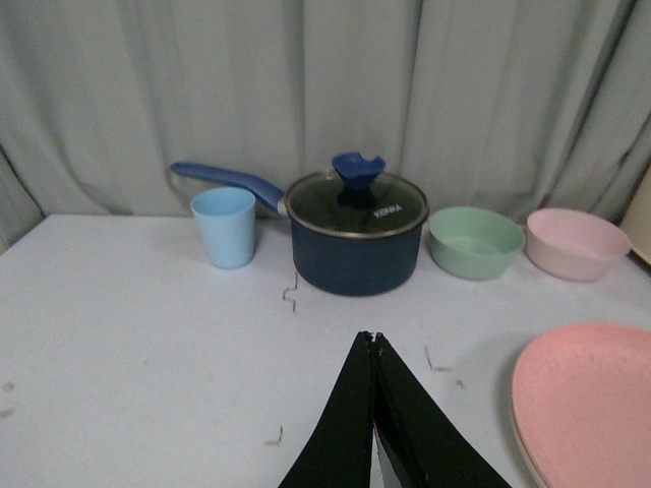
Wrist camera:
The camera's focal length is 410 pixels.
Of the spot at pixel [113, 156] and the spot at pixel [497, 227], the spot at pixel [113, 156] is higher.
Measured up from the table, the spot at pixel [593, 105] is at 187 millimeters.
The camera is 313 millimeters above the table.
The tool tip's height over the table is 238 millimeters.
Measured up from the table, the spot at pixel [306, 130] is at 153 millimeters.
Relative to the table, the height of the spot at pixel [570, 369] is 16 millimeters.
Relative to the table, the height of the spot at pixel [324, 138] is 143 millimeters.
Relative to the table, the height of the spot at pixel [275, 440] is 0 millimeters.
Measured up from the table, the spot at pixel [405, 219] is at 93 millimeters.
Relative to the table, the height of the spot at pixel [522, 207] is 40 millimeters.
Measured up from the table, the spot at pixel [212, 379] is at 0 millimeters.
